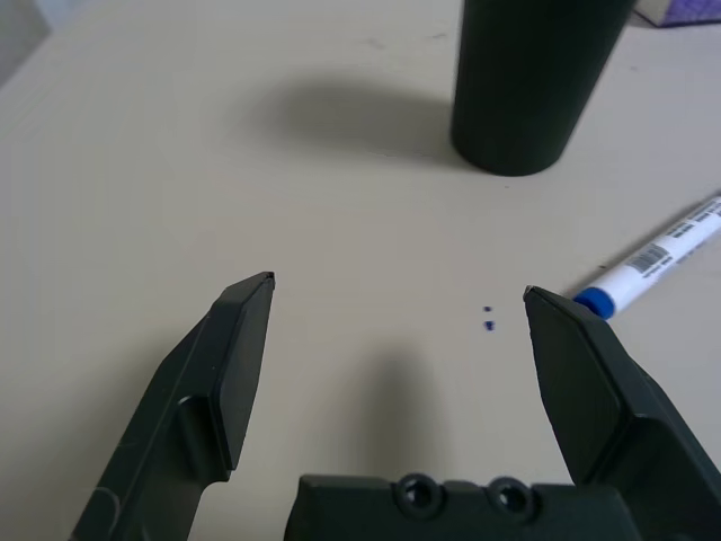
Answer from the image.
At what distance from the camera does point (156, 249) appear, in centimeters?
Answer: 24.1 cm
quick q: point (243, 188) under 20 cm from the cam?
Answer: No
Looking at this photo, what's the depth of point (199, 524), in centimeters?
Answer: 15.5 cm
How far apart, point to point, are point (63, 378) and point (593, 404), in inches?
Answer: 8.2 in
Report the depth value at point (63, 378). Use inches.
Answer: 7.7 in
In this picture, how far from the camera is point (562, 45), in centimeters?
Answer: 19.5 cm
